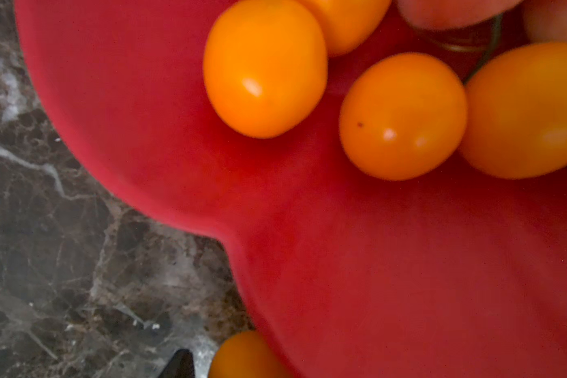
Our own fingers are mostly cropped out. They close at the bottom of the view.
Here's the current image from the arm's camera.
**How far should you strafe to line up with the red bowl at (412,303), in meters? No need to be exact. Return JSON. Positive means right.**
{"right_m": 0.04}

